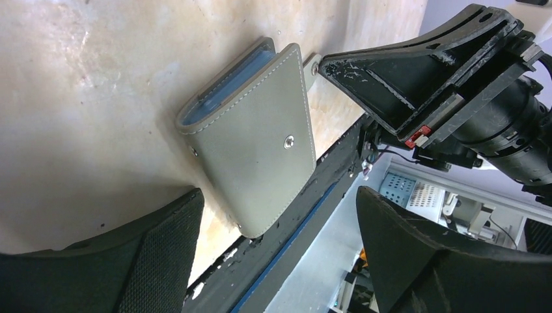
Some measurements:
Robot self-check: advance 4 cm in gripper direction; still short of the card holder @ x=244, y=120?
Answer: No.
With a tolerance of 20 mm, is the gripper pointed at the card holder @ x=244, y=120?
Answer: No.
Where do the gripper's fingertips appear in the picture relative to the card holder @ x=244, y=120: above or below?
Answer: Below.
